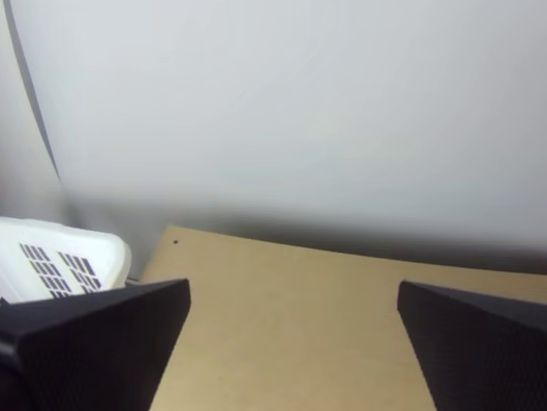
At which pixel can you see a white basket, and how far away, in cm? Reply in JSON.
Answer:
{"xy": [101, 243], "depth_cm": 43.9}

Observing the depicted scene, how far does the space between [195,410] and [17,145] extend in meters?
0.730

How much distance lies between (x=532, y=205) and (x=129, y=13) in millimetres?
668

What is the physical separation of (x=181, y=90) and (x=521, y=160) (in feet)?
1.647

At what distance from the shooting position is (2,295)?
21.23 inches

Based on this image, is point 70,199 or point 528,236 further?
point 70,199

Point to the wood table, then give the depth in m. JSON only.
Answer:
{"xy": [285, 348], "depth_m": 0.364}

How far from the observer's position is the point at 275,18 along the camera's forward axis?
1.265 feet

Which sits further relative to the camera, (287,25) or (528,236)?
(528,236)

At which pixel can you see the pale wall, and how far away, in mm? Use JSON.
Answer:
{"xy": [358, 68], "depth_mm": 403}

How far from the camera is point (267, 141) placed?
508mm

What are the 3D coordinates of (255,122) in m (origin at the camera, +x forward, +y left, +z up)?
(0.492, 0.025, 0.116)

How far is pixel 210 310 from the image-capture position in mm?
402

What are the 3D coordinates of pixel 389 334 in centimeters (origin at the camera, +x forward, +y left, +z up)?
(37.0, -12.9, -14.7)

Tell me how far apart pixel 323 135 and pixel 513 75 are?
27.0 cm

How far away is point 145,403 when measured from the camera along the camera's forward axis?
0.256 feet

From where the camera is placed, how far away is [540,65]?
0.324 metres

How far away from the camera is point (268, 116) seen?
1.577ft

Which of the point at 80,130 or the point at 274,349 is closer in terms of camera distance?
the point at 274,349

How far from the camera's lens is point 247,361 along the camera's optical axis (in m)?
0.354
